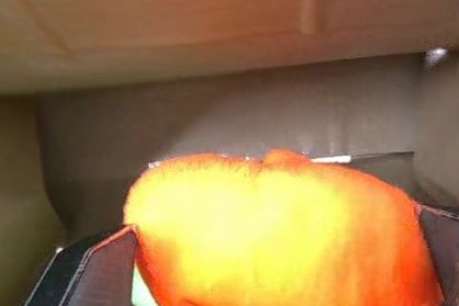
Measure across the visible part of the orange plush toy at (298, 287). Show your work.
Physical span ≈ 6.4 cm
Edges: (154, 296), (436, 279)
Span in pixels = √((436 − 154)² + (296 − 279)²) = 283 px
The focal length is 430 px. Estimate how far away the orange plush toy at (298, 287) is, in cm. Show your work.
Distance from the camera = focal length × physical span / span in pixels = 430 × 6.4 / 283 = 9.7 cm
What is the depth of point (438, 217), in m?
0.09
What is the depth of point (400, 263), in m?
0.09
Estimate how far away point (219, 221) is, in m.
0.10
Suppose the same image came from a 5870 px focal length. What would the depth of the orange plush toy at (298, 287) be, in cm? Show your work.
Distance from the camera = focal length × physical span / span in pixels = 5870 × 6.4 / 283 = 132.7 cm
